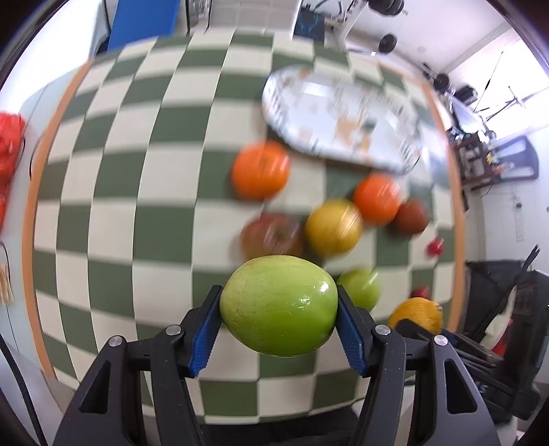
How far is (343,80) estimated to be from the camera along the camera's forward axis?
1.091 ft

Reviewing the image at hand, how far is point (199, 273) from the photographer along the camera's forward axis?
25.7 cm

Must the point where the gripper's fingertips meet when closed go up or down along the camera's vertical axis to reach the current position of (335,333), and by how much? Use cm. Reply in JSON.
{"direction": "down", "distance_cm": 12.0}

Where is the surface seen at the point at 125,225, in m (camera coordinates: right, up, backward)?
(-0.211, 0.011, -0.238)

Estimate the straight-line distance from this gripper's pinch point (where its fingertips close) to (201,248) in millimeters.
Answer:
162

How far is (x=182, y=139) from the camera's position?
0.263 metres

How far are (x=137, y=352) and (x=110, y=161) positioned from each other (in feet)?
1.019

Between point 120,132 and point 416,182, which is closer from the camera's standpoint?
point 120,132

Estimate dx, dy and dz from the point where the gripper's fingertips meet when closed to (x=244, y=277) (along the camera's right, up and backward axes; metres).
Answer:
(-0.015, 0.014, 0.035)

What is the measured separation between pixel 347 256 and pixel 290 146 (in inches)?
7.28

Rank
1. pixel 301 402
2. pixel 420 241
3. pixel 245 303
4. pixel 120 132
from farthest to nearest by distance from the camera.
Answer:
pixel 420 241 → pixel 301 402 → pixel 120 132 → pixel 245 303

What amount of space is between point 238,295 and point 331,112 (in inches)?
13.34

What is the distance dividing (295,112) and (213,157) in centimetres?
14.8

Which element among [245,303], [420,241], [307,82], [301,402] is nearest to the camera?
[245,303]

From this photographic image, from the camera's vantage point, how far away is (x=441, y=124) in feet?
1.302

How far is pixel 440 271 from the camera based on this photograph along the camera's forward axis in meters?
0.347

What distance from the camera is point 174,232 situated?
0.254 m

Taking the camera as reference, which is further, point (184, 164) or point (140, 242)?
point (184, 164)

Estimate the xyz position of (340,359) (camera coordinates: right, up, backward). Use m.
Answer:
(0.104, -0.205, -0.287)

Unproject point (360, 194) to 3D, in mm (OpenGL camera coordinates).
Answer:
(124, 57, -291)

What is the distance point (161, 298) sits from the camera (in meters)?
0.242

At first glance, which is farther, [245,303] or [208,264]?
[208,264]

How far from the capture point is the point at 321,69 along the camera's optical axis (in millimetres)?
324

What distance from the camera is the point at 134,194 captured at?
0.801ft

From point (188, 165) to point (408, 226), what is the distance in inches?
13.76

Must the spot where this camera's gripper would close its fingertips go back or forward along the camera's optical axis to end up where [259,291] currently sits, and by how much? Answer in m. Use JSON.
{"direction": "back", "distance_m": 0.043}

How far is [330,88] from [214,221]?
0.320 meters
